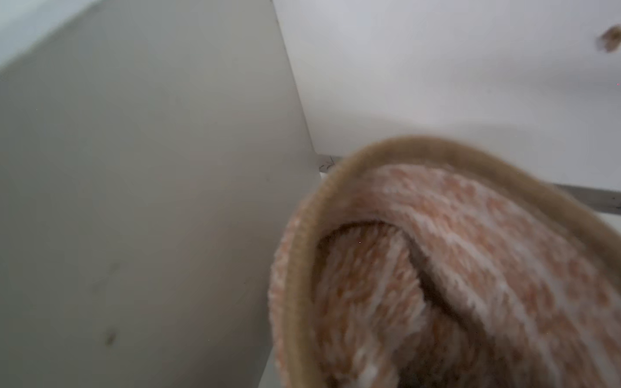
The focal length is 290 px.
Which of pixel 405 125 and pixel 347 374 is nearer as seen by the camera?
pixel 347 374

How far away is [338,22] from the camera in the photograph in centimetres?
8.8

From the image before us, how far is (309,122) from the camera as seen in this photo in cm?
11.9

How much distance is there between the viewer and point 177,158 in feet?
0.203

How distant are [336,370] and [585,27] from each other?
9.6 cm

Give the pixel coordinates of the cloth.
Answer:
(468, 308)

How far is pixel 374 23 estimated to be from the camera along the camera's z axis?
0.277 ft

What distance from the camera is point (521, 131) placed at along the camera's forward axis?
8.8 cm

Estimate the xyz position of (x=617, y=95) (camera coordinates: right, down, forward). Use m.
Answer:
(0.083, -0.025, 0.072)

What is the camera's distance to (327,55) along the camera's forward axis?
9.6cm

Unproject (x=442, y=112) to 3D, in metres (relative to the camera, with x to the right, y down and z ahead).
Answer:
(0.044, -0.025, 0.095)

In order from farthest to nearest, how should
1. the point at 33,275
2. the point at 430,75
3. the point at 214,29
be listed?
the point at 430,75 → the point at 214,29 → the point at 33,275

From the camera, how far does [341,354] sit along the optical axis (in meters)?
0.061

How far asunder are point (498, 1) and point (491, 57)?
1.3 cm

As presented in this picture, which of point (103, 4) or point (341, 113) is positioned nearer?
point (103, 4)

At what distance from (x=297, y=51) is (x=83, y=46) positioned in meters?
0.063

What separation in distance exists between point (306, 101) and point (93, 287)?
0.272ft

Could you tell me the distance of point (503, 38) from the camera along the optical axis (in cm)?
7.4
